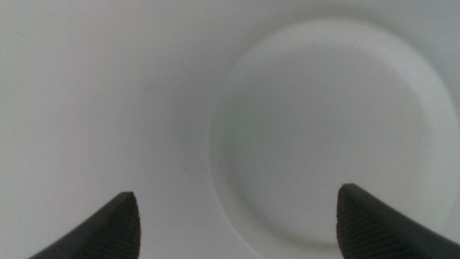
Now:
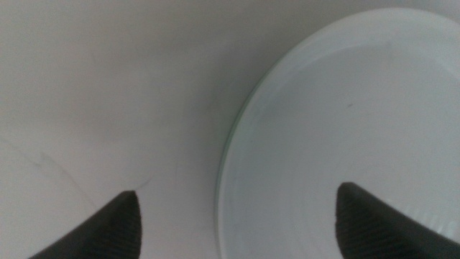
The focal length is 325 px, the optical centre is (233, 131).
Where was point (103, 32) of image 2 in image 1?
out of view
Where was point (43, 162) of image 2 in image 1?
out of view
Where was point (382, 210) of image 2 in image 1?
on the gripper
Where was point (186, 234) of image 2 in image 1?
out of view
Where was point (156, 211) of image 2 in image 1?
out of view
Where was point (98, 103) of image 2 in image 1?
out of view
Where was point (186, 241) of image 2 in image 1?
out of view
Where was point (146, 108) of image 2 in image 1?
out of view
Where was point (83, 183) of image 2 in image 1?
out of view
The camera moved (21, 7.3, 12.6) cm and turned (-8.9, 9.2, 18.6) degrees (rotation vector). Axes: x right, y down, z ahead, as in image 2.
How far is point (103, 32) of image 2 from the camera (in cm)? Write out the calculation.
Match in image 1: out of view, so can't triangulate
Estimated depth ~ 15.7 cm
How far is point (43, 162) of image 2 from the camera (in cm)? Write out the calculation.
Match in image 1: out of view, so can't triangulate
Estimated depth ~ 15.2 cm
